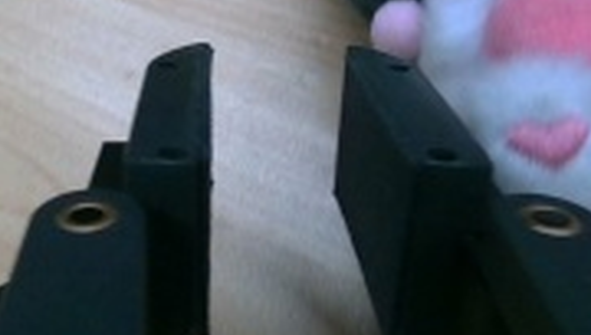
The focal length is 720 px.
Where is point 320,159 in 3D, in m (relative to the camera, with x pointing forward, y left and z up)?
(0.139, -0.004, 0.002)

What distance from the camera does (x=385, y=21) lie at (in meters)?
0.115

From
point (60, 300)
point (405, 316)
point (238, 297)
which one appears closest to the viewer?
point (60, 300)

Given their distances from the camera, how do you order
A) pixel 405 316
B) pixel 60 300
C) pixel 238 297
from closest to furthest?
pixel 60 300, pixel 405 316, pixel 238 297

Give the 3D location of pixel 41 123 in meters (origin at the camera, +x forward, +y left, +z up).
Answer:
(0.140, 0.052, 0.009)

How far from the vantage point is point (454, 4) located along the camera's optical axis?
4.17 inches

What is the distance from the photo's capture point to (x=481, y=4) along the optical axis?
10.3 centimetres

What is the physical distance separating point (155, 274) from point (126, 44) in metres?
0.083

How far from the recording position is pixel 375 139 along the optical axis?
0.085 meters

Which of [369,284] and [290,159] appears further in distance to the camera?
[290,159]

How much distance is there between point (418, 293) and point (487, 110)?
0.080ft

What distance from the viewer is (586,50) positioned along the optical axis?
9.1cm

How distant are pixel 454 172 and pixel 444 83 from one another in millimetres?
21

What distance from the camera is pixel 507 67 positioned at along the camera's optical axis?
93 millimetres

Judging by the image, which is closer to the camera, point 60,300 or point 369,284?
point 60,300

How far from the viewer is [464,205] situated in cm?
7.5

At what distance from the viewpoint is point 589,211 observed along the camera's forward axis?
87mm

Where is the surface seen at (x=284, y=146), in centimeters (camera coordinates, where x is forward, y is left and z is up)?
(14.0, 0.2, 0.4)

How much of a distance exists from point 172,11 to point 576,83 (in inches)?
3.61

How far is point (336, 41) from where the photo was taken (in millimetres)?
151

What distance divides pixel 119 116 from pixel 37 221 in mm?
76

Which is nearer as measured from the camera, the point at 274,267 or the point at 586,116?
the point at 586,116

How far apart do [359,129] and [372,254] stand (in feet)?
0.050
